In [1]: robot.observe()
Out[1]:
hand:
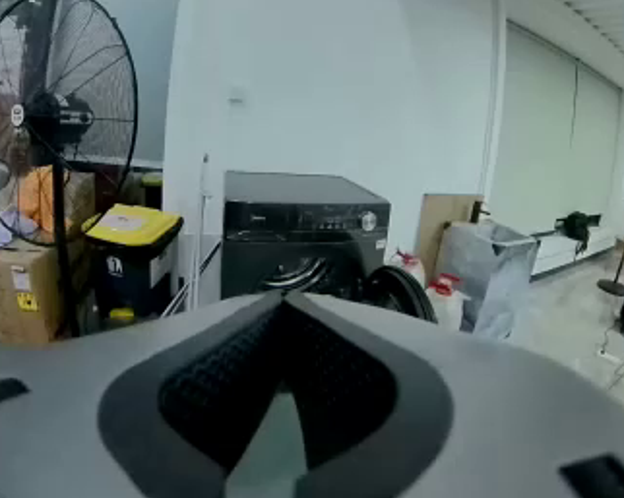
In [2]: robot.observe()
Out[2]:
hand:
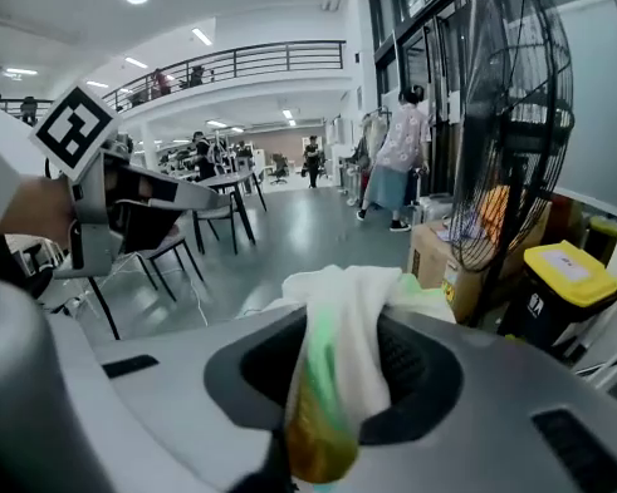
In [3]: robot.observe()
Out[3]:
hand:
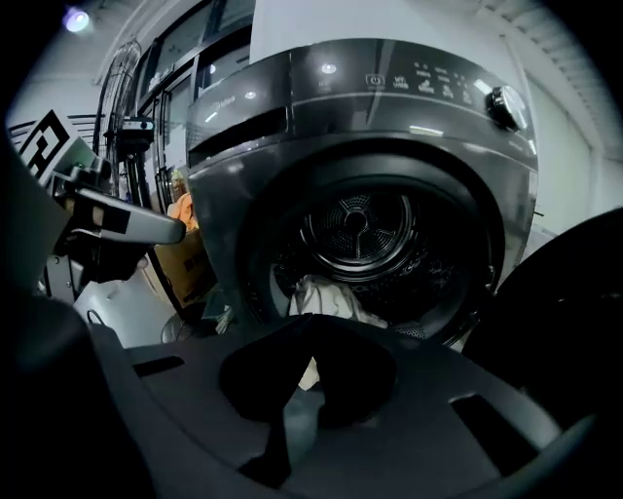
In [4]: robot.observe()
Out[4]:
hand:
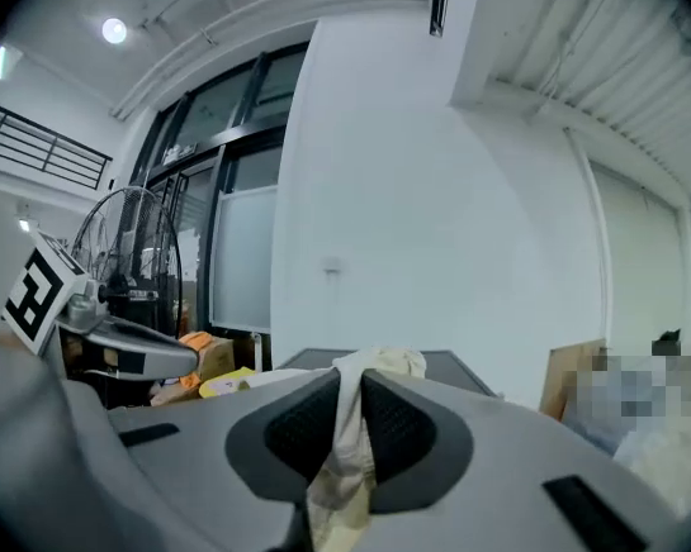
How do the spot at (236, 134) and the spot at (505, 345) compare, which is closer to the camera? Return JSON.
{"estimate": "spot at (505, 345)"}

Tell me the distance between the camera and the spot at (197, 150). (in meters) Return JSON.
{"estimate_m": 1.69}

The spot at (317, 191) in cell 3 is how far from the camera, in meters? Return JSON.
{"estimate_m": 0.16}

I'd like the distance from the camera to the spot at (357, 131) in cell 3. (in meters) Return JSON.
{"estimate_m": 0.12}

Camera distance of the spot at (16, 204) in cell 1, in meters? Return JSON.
{"estimate_m": 1.03}

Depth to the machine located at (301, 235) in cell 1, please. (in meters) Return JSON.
{"estimate_m": 0.96}

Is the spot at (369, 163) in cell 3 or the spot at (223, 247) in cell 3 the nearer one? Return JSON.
{"estimate": "spot at (369, 163) in cell 3"}

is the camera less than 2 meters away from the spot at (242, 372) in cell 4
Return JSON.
{"estimate": true}

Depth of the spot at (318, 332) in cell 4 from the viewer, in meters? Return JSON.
{"estimate_m": 1.01}

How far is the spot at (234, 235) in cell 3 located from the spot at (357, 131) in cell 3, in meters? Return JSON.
{"estimate_m": 0.19}

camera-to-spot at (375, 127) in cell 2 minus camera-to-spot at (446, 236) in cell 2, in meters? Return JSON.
{"estimate_m": 1.40}

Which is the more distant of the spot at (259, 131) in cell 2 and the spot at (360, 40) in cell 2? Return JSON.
{"estimate": "spot at (259, 131) in cell 2"}

